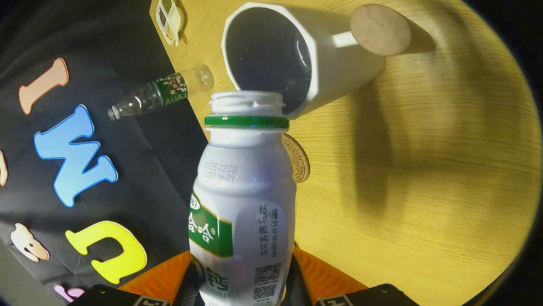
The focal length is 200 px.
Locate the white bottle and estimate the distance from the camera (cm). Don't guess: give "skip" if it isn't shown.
<243, 211>, 7.8 cm

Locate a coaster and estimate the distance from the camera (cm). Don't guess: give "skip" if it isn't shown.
<300, 157>, 28.1 cm

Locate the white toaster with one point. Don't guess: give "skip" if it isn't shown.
skip

